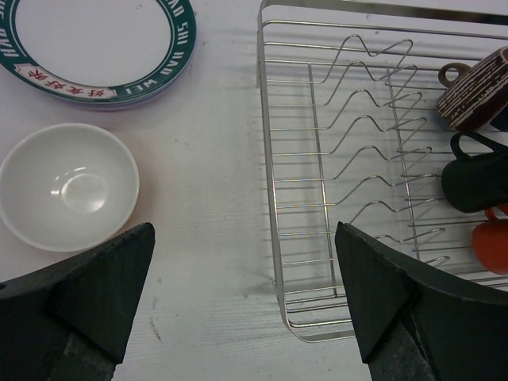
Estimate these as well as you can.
- If something struck the black mug located at (473, 180) on its left as seen in the photo, would the black mug located at (473, 180) move toward the edge or the middle of the frame?
- The edge
- If the orange mug located at (490, 233) were moved to the opposite side of the gripper, would it then be to the left of the gripper from the camera's view?
- Yes
